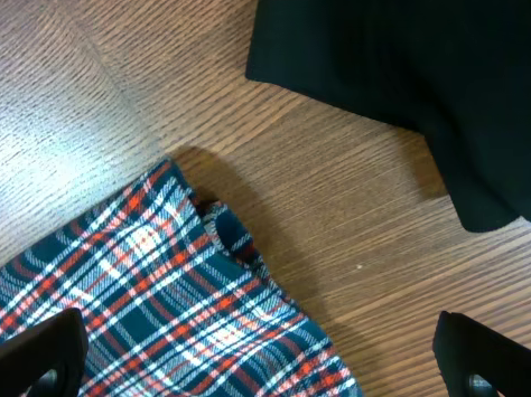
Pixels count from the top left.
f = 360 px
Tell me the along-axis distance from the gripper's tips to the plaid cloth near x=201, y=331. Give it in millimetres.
84 mm
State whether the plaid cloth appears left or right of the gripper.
left
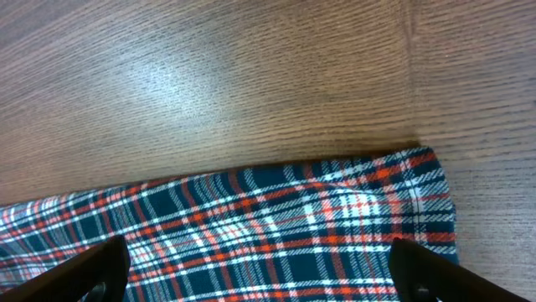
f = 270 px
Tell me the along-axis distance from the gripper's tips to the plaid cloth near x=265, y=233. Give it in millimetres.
75 mm
